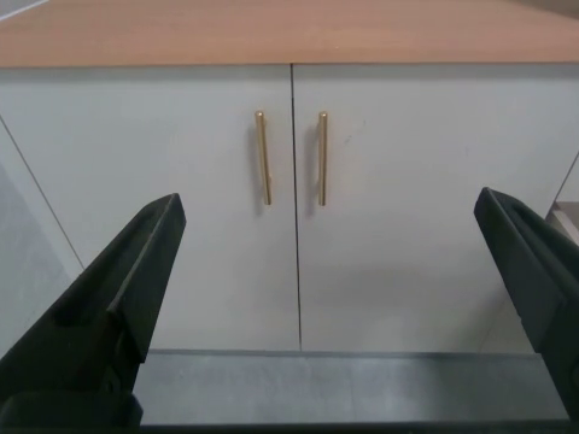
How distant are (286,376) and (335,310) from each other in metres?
0.27

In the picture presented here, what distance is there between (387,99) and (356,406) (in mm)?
672

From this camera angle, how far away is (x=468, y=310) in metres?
0.72

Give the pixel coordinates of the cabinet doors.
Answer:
(279, 241)

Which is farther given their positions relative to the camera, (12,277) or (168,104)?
(12,277)

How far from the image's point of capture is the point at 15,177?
0.55 m

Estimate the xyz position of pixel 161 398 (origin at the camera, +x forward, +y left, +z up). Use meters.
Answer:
(0.854, 0.285, -0.402)

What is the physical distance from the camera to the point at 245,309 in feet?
2.39

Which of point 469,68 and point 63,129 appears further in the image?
point 63,129

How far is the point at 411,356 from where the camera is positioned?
90.7cm

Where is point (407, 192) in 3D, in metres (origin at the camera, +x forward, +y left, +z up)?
(0.542, -0.166, 0.035)

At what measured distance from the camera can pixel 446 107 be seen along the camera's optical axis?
45.9 centimetres

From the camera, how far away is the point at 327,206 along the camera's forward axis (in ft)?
1.84

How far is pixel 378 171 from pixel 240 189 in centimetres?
19.1

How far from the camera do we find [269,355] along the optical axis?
91.8 centimetres

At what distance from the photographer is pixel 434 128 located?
1.565 ft

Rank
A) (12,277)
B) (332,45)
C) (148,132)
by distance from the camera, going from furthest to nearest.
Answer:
(12,277) > (148,132) > (332,45)

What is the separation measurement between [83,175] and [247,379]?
1.898 ft
